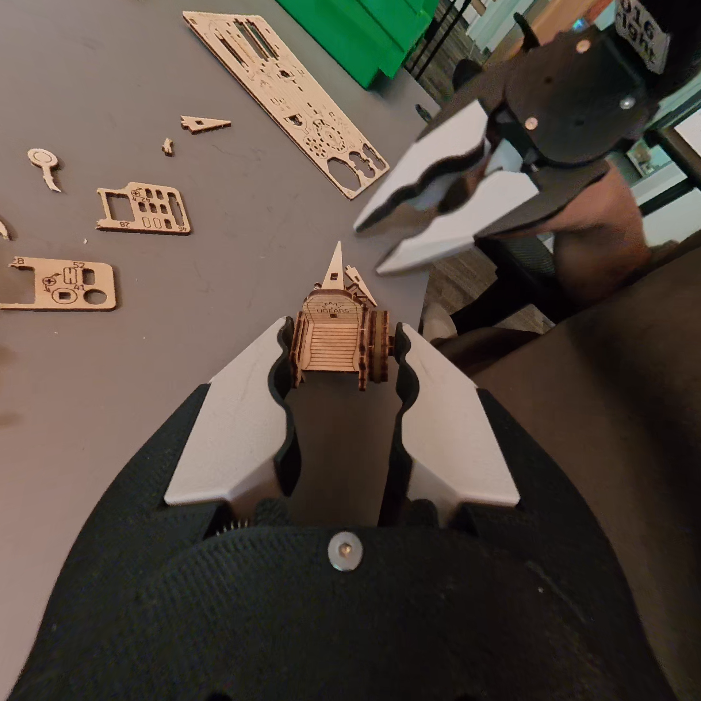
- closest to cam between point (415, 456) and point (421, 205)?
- Point (415, 456) is closest.
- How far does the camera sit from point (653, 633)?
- 0.127 metres from the camera.
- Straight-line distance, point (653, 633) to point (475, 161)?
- Roughly 0.256 metres.
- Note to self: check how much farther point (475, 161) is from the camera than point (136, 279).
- Looks like 0.055 metres.
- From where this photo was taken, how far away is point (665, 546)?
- Its depth is about 0.137 metres.
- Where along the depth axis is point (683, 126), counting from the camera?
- I'd estimate 0.494 metres.
